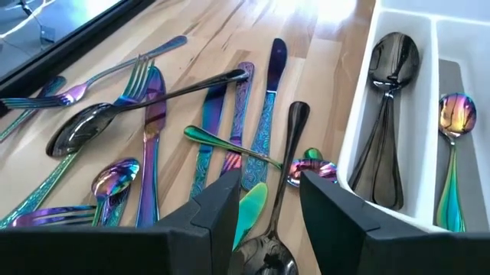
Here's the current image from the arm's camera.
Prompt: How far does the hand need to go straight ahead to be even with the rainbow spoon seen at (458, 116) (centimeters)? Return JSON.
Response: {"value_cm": 10.8}

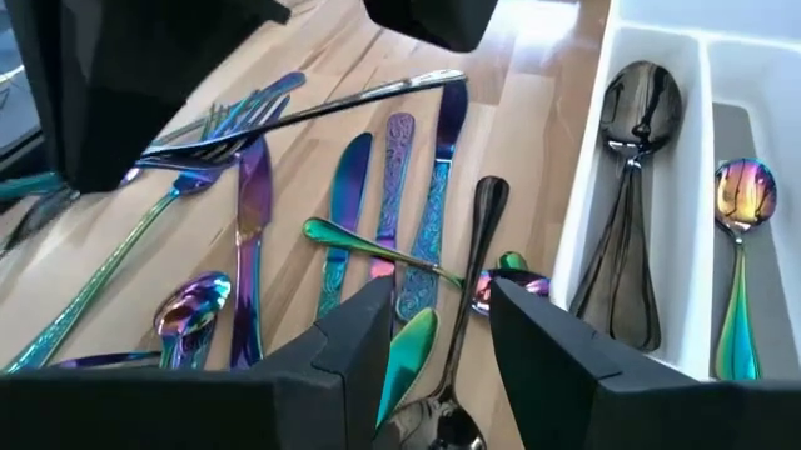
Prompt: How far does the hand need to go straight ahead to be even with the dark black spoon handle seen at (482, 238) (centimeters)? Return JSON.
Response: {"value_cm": 11.0}

